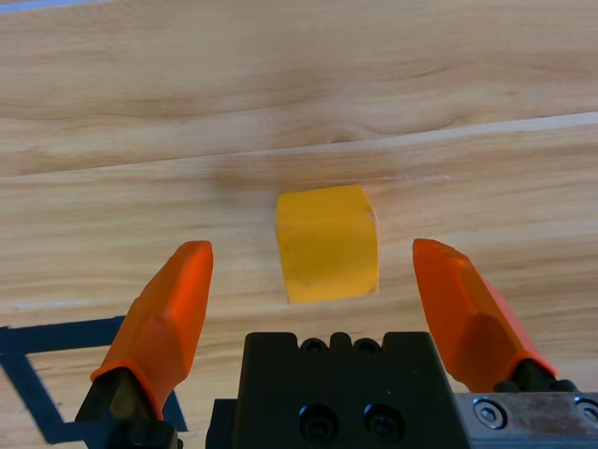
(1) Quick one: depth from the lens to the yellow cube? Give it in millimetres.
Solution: 146 mm
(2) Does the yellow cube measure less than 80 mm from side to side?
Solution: Yes
